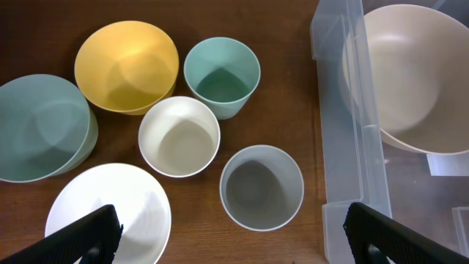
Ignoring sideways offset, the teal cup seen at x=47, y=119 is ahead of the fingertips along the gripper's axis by 20 cm.
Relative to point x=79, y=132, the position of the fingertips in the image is lower.
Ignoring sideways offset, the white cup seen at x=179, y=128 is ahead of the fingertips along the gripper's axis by 20 cm.
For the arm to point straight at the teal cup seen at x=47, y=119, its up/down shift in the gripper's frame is 4 cm down.
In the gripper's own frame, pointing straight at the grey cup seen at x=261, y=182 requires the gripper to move down.
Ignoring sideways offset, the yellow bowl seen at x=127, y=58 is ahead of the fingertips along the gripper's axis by 27 cm.
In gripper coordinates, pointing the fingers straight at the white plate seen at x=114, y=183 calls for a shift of 14 cm left and 10 cm down.
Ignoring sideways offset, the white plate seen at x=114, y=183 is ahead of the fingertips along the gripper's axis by 14 cm.
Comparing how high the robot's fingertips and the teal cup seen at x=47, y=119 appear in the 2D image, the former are lower.
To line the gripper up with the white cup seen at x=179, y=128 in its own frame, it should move 7 cm left and 5 cm down.
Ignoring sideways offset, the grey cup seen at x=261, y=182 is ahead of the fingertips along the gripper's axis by 17 cm.
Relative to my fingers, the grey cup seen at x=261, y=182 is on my right.
